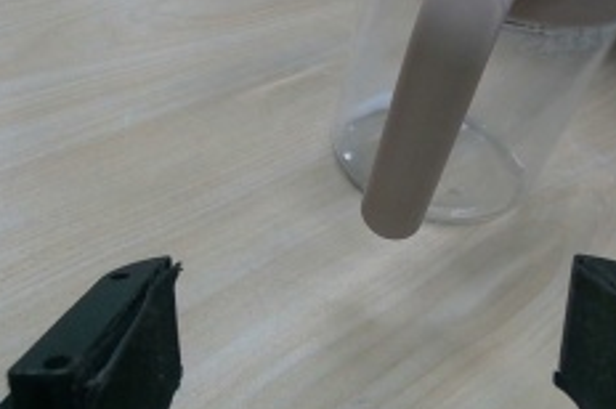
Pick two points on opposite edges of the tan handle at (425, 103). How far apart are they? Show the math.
Physical span ~ 1.9 cm
Edge pixels: (393, 90), (464, 119)
Apparent span = sqrt((464 - 393)**2 + (119 - 90)**2) = 77 px
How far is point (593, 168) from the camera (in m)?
0.244
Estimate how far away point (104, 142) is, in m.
0.208
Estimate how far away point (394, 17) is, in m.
0.167
